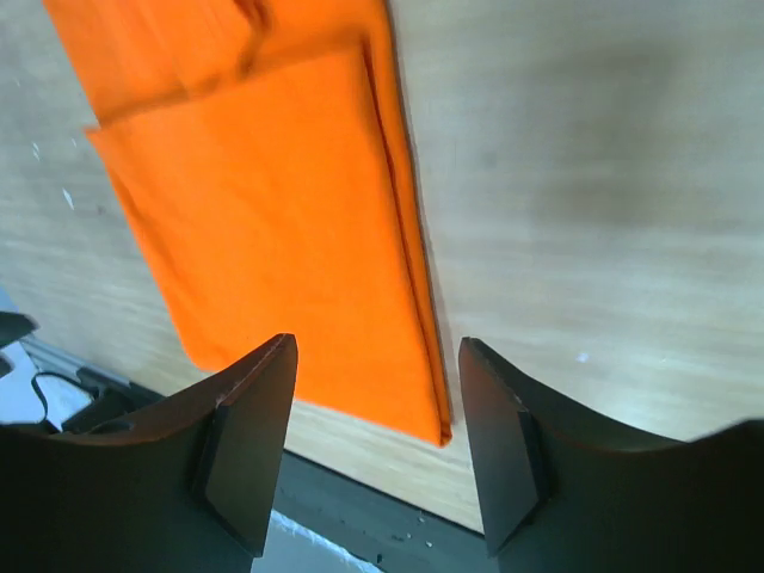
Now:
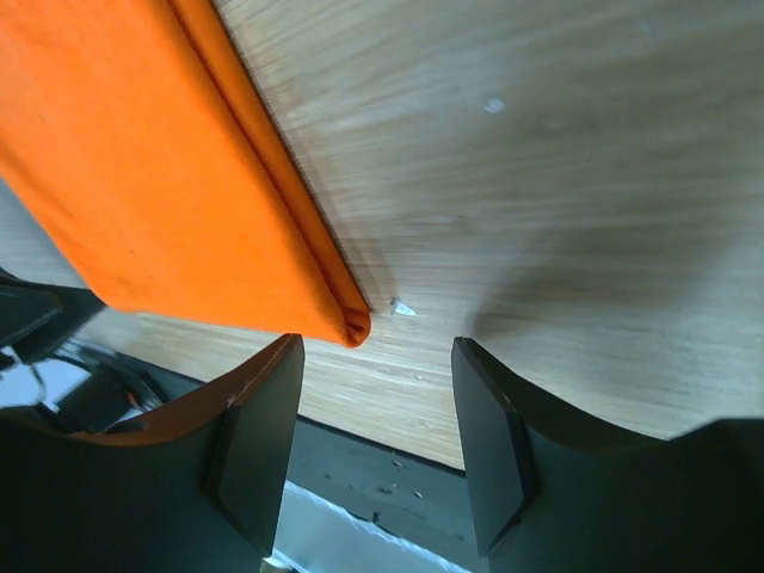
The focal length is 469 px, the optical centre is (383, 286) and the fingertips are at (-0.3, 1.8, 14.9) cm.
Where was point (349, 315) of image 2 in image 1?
[441, 426]
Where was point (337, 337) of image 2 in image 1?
[430, 437]
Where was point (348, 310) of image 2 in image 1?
[441, 423]
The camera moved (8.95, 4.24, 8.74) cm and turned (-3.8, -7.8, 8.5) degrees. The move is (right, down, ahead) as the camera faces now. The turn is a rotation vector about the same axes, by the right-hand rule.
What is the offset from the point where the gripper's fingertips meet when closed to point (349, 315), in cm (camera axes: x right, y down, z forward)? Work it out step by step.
Match in image 1: (441, 426)
Lens distortion: small
Without the rotation = (441, 426) rotated by (3.8, 7.8, -8.5) degrees = (524, 381)
Shift in x = 524 - 349 = 175 px
Pixels from centre = 524 - 383 = 141 px
Depth = (focal length * move right - pixels from centre * move ahead) / shift = (469 * 8.95 - 141 * 8.74) / 175 = (4197.55 - 1232.34) / 175 = 2965.21 / 175 = 16.9 cm
Right of the camera = (x - centre x) * depth / focal length = (349 - 383) * 16.9 / 469 = -1.2 cm
Down from the camera = (y - centre y) * depth / focal length = (315 - 286) * 16.9 / 469 = 1.0 cm
From the fingertips = (right, down, depth) - fingertips = (-1.2, 1.0, 16.9) - (-0.3, 1.8, 14.9) = (-0.9, -0.8, 2.0) cm
Between the fingers? no
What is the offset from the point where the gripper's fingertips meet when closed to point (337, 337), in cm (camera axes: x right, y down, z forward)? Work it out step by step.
Match in image 1: (430, 437)
Lens distortion: small
Without the rotation = (430, 437) rotated by (3.8, 7.8, -8.5) degrees = (514, 394)
Shift in x = 514 - 337 = 177 px
Pixels from centre = 514 - 383 = 131 px
Depth = (focal length * move right - pixels from centre * move ahead) / shift = (469 * 8.95 - 131 * 8.74) / 177 = (4197.55 - 1144.94) / 177 = 3052.61 / 177 = 17.2 cm
Right of the camera = (x - centre x) * depth / focal length = (337 - 383) * 17.2 / 469 = -1.7 cm
Down from the camera = (y - centre y) * depth / focal length = (337 - 286) * 17.2 / 469 = 1.9 cm
From the fingertips = (right, down, depth) - fingertips = (-1.7, 1.9, 17.2) - (-0.3, 1.8, 14.9) = (-1.4, 0.1, 2.3) cm
Between the fingers? no
